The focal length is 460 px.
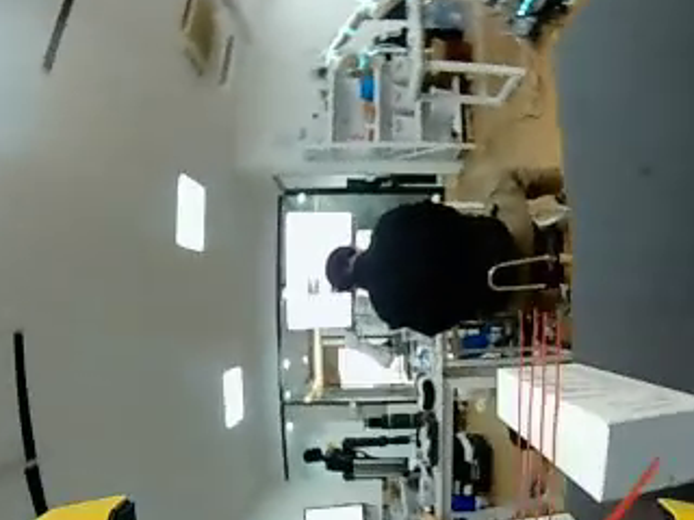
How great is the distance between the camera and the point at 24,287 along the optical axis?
5.792 feet

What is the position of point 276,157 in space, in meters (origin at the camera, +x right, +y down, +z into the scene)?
(-0.784, -1.140, 4.926)

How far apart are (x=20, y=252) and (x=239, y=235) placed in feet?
11.566

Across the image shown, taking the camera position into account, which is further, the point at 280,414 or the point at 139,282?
the point at 280,414

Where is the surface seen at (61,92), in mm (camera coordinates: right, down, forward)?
(-1517, -922, 1962)

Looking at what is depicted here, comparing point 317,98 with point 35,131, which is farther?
point 317,98

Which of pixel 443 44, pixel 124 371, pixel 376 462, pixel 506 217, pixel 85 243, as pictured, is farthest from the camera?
pixel 443 44

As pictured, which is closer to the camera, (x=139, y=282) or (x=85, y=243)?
(x=85, y=243)

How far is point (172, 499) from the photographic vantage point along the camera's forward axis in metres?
3.070

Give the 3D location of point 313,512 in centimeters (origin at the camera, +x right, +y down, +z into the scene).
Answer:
(-21.7, 140.7, 228.9)

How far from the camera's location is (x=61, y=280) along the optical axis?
6.821ft

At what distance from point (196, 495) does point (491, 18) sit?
491.4cm

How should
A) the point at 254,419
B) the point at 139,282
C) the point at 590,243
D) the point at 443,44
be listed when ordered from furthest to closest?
the point at 254,419 > the point at 443,44 > the point at 139,282 > the point at 590,243

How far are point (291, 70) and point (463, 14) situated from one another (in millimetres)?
2079

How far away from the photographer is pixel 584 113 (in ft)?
1.640

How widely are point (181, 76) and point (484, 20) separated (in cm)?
269.5

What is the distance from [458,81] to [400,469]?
3.987 metres

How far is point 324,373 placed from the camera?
242.13 inches

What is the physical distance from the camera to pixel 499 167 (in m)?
3.551

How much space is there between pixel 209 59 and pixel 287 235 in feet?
8.639

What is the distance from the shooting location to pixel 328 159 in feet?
16.349

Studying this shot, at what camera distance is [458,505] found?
3.760 metres

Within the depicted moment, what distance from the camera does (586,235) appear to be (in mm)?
508
